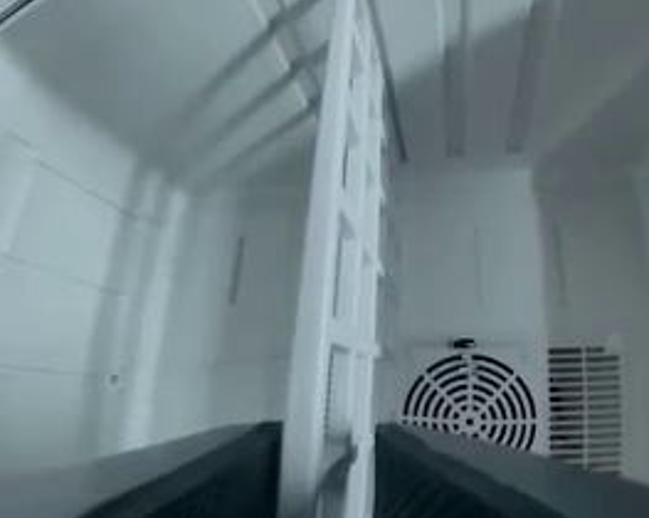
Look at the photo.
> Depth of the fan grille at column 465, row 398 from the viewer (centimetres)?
20.1
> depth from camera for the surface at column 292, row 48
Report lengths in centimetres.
16.7
